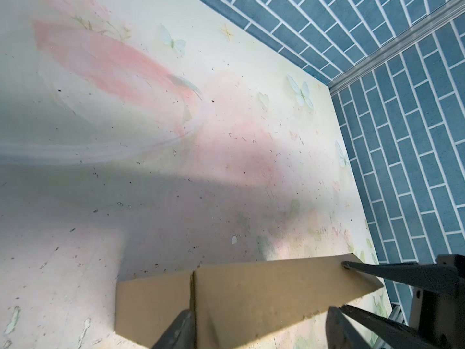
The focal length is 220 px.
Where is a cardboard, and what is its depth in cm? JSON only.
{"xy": [245, 300], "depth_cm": 12.0}
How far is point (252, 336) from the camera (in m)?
0.105
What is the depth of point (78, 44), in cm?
23.9
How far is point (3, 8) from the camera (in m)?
0.203
